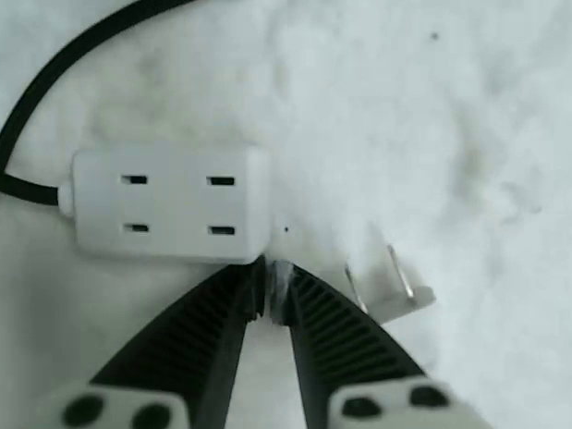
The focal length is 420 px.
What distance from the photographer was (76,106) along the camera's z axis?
13.2 cm

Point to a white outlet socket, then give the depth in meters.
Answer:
(168, 203), 0.126 meters

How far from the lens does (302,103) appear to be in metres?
0.122

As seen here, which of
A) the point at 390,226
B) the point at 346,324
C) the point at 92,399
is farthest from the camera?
the point at 390,226

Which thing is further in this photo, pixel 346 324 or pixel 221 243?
pixel 221 243

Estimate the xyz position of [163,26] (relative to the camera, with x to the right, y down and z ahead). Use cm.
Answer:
(-3.7, -5.6, 12.5)

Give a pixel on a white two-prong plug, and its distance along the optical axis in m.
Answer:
[395,306], 0.125 m

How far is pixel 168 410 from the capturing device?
2.90 inches

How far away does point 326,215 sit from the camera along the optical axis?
4.95 inches

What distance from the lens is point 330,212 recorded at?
12.5 cm

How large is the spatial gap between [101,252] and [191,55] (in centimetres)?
6.7

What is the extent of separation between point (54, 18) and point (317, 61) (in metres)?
0.083

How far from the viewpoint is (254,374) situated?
130 mm

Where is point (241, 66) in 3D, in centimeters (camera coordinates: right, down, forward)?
(-1.3, -4.4, 12.4)

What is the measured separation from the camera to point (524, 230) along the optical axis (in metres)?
0.117

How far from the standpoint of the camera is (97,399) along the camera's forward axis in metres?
0.075

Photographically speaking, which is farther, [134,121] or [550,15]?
[134,121]

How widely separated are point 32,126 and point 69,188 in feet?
0.080

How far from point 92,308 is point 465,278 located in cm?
11.7

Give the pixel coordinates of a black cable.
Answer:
(76, 53)
